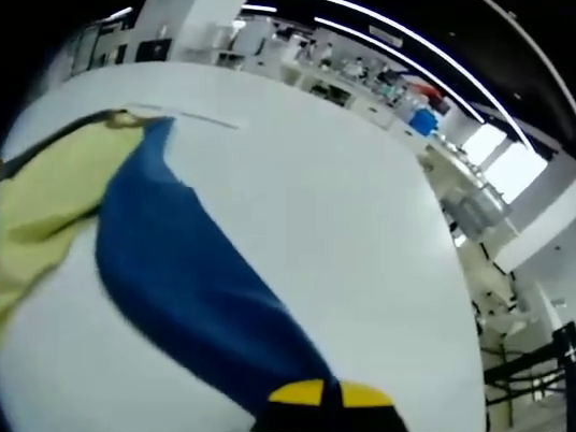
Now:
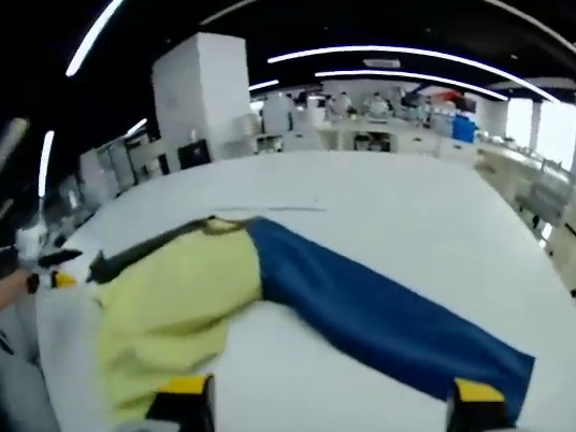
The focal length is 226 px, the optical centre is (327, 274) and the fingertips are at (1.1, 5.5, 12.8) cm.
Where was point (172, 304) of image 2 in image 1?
[43, 200]
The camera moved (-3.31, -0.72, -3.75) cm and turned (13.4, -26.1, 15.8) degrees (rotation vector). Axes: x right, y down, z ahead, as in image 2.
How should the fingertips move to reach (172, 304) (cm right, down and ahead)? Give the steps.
In image 1: (43, 200)
Lens distortion: too large to triangulate
Depth ≈ 22.3 cm
Right of the camera ≈ -18.6 cm
Down from the camera ≈ 3.6 cm
Offset = (right, down, depth) − fingertips = (-18.6, 3.6, 22.3) − (1.1, 5.5, 12.8) = (-19.7, -1.9, 9.5) cm
Between the fingers? no
